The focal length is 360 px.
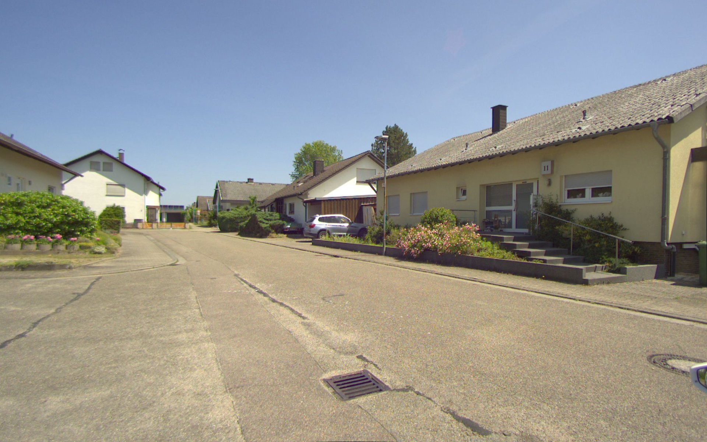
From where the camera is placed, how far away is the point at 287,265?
11.0m

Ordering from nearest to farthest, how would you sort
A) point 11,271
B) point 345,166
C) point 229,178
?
point 11,271
point 345,166
point 229,178

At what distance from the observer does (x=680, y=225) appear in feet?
32.6

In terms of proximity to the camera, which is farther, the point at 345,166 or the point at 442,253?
the point at 345,166

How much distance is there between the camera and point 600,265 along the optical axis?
992 centimetres

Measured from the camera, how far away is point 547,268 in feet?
31.0

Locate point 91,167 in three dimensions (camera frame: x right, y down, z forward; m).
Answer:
(-32.83, -6.68, 45.05)

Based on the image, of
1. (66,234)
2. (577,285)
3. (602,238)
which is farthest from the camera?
(66,234)

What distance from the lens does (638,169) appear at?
10.6 metres

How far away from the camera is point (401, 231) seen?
1629 centimetres

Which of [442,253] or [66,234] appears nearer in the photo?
[442,253]

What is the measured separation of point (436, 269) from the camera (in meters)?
10.7

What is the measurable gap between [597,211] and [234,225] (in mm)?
32805

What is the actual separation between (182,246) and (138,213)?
119 ft

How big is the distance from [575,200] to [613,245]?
2.88 metres

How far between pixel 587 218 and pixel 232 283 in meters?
10.7

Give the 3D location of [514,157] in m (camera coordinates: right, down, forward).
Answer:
(6.31, -2.53, 14.40)

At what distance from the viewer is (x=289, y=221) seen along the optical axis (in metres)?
28.8

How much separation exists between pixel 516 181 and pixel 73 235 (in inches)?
683

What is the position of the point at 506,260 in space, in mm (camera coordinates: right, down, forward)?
(4305, 1026, 10375)

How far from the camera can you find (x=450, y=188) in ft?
58.4

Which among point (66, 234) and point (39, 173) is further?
point (39, 173)

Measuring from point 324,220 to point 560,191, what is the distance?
1368 centimetres
